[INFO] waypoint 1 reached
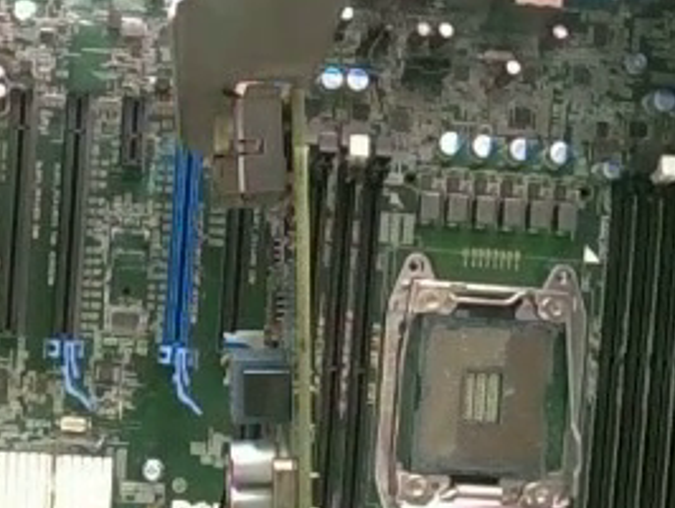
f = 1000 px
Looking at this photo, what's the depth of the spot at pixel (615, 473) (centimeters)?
From the lens, the spot at pixel (615, 473) is about 38.8 cm away.
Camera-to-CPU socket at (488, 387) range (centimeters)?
As far as I can tell, the CPU socket at (488, 387) is 38.3 cm from the camera.
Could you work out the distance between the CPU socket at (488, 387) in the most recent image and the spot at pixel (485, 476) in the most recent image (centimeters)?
Going straight from the CPU socket at (488, 387) in the most recent image to the spot at pixel (485, 476) in the most recent image covers 3.3 cm.
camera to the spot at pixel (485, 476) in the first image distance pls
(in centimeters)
The camera is separated from the spot at pixel (485, 476) in the first image by 37.9 cm.
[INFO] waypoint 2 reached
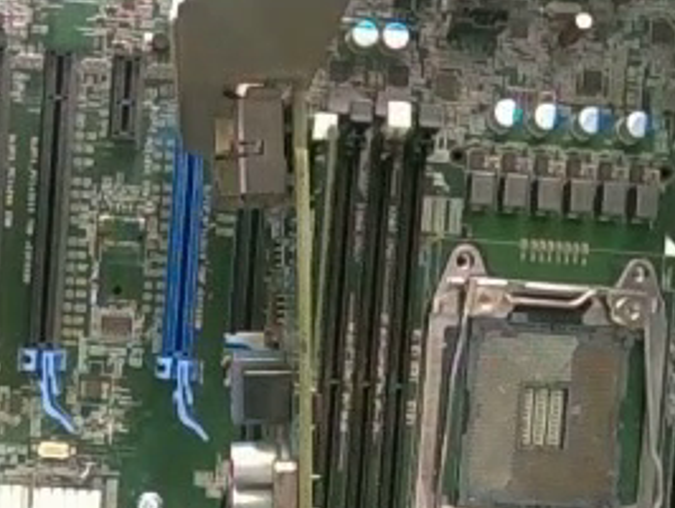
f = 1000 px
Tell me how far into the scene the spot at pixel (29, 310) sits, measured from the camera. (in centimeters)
Looking through the camera, the spot at pixel (29, 310) is about 29.9 cm away.
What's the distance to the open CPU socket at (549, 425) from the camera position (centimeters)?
As far as I can tell, the open CPU socket at (549, 425) is 32.1 cm from the camera.
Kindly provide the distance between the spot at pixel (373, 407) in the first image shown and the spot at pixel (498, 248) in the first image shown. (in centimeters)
The real-world distance between the spot at pixel (373, 407) in the first image shown and the spot at pixel (498, 248) in the first image shown is approximately 7.6 cm.
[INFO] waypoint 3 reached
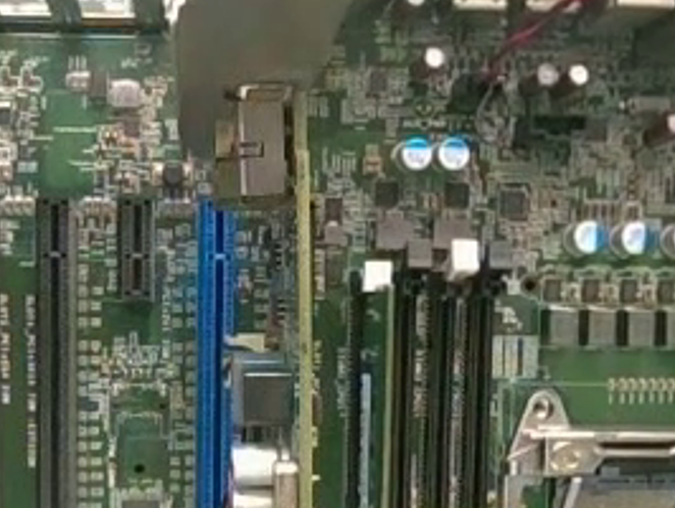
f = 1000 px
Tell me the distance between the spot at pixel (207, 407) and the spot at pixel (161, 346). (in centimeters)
The straight-line distance between the spot at pixel (207, 407) and the spot at pixel (161, 346) is 2.0 cm.
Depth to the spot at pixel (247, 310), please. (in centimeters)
From the viewpoint of this photo, the spot at pixel (247, 310) is 26.0 cm away.
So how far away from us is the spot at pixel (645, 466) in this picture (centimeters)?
The photo places the spot at pixel (645, 466) at a depth of 27.5 cm.
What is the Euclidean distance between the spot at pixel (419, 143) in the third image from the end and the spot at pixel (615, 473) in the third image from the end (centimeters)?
The Euclidean distance from the spot at pixel (419, 143) in the third image from the end to the spot at pixel (615, 473) in the third image from the end measures 14.5 cm.
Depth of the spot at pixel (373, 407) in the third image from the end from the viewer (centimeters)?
Along the camera's viewing axis, the spot at pixel (373, 407) in the third image from the end is 37.6 cm out.
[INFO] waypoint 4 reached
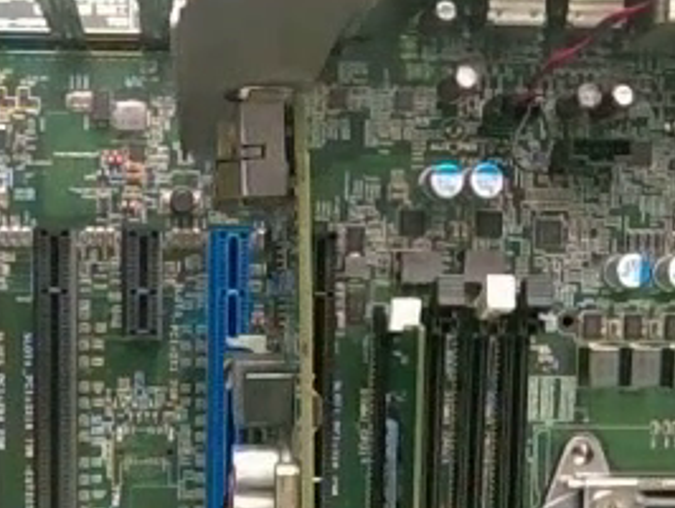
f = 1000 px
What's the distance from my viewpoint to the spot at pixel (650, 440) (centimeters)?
The spot at pixel (650, 440) appears at a camera distance of 25.5 cm.
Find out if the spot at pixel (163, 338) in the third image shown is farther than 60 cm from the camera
No
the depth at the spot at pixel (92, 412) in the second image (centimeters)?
The range from the camera to the spot at pixel (92, 412) in the second image is 29.9 cm.
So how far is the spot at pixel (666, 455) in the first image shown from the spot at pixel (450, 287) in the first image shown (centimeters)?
The actual distance between the spot at pixel (666, 455) in the first image shown and the spot at pixel (450, 287) in the first image shown is close to 10.5 cm.
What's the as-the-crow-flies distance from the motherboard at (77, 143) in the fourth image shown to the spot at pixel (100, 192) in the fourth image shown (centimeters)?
The direct distance between the motherboard at (77, 143) in the fourth image shown and the spot at pixel (100, 192) in the fourth image shown works out to 1.3 cm.
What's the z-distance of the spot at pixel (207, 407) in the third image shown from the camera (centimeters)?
The spot at pixel (207, 407) in the third image shown lies at roughly 25.4 cm from the camera.
